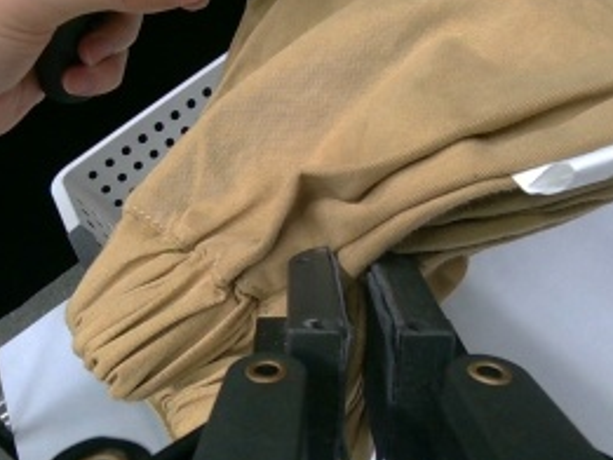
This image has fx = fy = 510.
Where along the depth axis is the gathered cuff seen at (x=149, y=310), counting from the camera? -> Approx. 11.8 cm.
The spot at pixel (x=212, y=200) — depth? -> Approx. 11.9 cm.
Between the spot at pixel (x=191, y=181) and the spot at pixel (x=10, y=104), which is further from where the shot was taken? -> The spot at pixel (x=10, y=104).
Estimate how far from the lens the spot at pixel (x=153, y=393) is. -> Approx. 12.6 cm.
